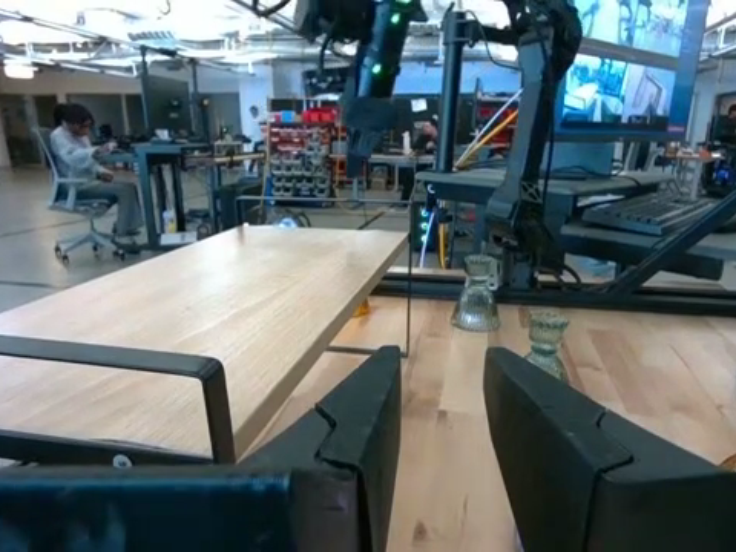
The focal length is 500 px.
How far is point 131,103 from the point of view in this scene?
4.745m

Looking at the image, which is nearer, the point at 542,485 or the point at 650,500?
the point at 650,500

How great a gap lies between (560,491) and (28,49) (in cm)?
578.8

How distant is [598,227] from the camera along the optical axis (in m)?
1.050

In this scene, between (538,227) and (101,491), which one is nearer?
(101,491)

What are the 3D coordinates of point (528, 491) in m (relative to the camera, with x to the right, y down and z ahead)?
(0.026, 0.035, 0.078)

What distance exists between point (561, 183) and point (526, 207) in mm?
439

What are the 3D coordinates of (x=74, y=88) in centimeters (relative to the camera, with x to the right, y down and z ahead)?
(-268.8, -172.5, 471.9)

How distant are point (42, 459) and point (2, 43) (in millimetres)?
5734

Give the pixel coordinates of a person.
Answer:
(82,154)

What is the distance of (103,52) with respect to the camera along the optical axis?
458.0 centimetres

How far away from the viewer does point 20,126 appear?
4.812 m

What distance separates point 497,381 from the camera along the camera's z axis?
3.65 inches

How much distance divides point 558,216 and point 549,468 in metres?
1.032

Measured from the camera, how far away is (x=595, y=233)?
3.356 ft

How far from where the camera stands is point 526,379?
85 millimetres

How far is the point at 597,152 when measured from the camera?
1.160 m

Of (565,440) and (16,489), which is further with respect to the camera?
(565,440)
